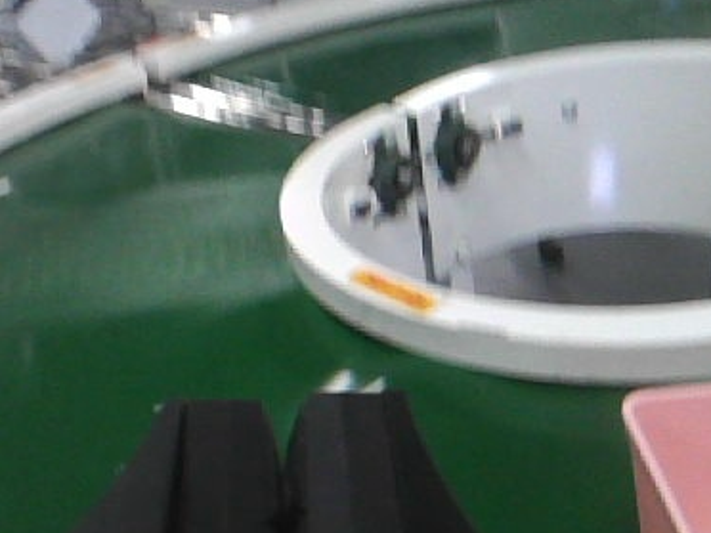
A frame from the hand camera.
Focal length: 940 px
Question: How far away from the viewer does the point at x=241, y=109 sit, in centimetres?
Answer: 123.6

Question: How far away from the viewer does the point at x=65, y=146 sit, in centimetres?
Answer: 119.6

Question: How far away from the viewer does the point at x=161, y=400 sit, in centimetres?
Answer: 69.8

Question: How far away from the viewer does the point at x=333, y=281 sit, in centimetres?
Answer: 73.6

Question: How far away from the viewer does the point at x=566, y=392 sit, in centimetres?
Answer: 64.5

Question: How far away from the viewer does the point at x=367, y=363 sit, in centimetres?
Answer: 69.7

